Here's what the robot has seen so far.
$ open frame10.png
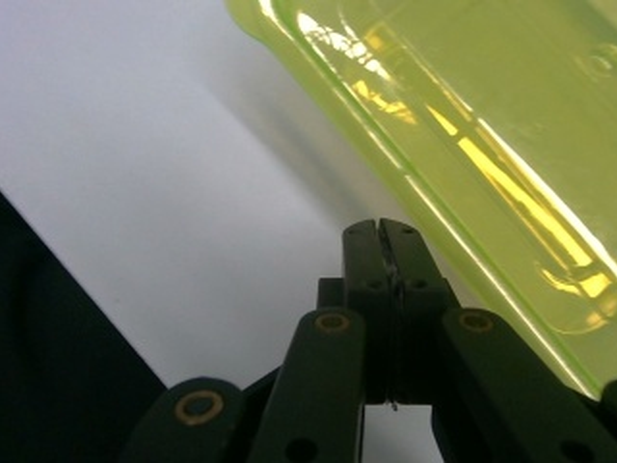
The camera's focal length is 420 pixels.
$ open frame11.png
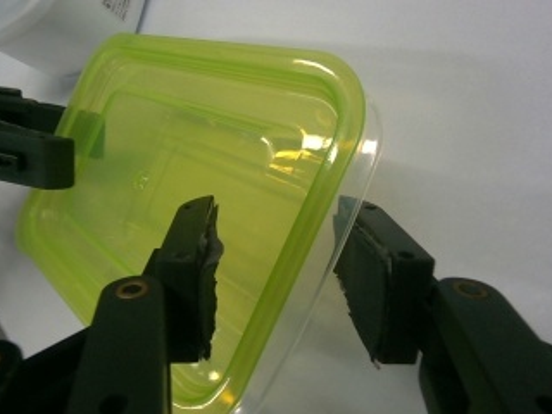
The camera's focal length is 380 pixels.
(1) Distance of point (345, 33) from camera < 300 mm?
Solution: yes
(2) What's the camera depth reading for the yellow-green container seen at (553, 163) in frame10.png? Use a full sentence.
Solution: The camera is separated from the yellow-green container seen at (553, 163) in frame10.png by 134 mm.
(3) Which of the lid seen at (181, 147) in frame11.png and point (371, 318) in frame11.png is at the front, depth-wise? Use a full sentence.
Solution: Between point (371, 318) in frame11.png and the lid seen at (181, 147) in frame11.png, the nearer to the camera turns out to be point (371, 318) in frame11.png.
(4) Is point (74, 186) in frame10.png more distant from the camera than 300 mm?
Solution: no
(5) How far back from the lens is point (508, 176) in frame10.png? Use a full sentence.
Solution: The range from the camera to point (508, 176) in frame10.png is 136 mm.
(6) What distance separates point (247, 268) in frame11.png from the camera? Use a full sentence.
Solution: From the lens, point (247, 268) in frame11.png is about 155 mm away.
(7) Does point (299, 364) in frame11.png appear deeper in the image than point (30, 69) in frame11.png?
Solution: no
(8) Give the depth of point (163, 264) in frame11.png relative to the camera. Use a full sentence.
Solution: Relative to the camera, point (163, 264) in frame11.png sits at a depth of 70 mm.
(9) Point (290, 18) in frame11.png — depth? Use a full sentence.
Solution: The estimated depth of point (290, 18) in frame11.png from the camera is 182 mm.
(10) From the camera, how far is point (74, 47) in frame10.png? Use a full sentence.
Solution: From the look of it, point (74, 47) in frame10.png is 169 mm from the camera.
